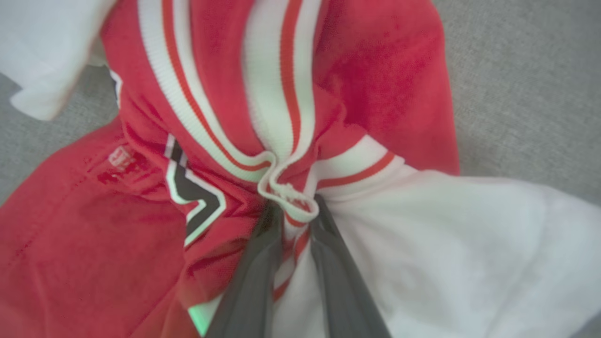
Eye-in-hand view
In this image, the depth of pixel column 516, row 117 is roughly 103 mm.
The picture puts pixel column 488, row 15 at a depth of 108 mm.
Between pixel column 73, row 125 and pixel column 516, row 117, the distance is 204 mm.
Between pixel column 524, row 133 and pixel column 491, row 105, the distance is 21 mm.
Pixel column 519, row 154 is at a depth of 101 mm.
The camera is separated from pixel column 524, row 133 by 102 mm.
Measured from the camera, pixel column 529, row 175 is 100 mm away.
